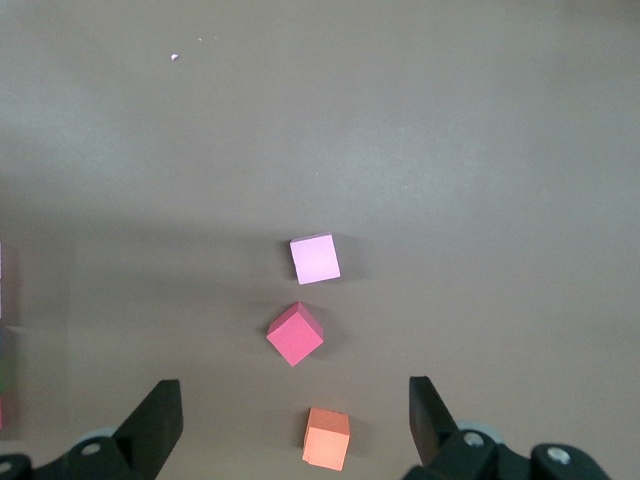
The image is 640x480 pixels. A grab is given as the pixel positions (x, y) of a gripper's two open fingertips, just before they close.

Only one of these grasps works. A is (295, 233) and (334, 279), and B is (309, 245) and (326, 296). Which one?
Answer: A

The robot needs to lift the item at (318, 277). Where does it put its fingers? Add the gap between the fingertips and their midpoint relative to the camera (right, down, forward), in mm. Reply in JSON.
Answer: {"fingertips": [[289, 262], [341, 250]], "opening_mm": 79, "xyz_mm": [-10, 22, 571]}

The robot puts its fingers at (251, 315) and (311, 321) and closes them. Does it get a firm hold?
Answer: No

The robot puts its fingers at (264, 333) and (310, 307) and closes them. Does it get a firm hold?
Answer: Yes

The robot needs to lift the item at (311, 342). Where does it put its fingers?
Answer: [[267, 323], [324, 340]]

